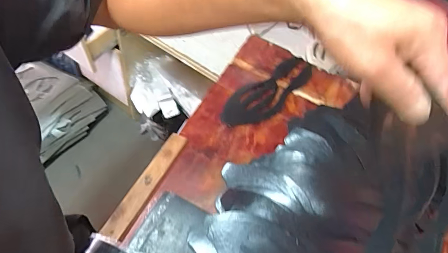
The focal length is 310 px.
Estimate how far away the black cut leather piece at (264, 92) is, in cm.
71.2
